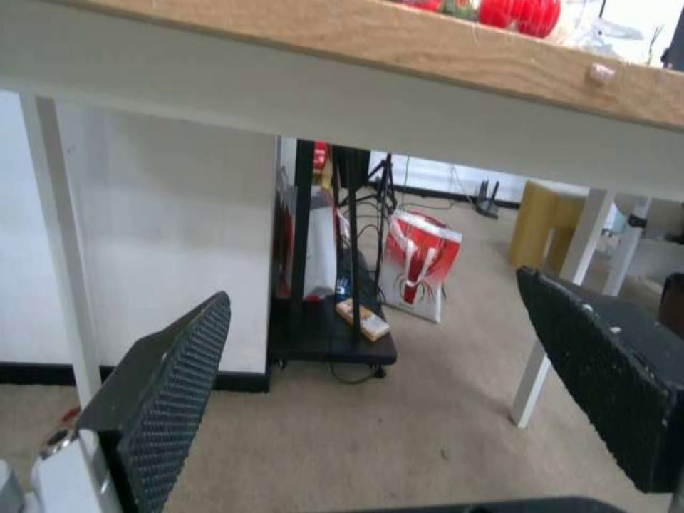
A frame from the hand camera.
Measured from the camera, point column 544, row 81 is 17.5 cm away.
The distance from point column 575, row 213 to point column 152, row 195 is 206.2 cm.
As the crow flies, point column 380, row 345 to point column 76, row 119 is 91.7 cm.
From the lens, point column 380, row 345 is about 114.2 cm away.
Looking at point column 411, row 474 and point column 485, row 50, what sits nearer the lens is point column 485, row 50.
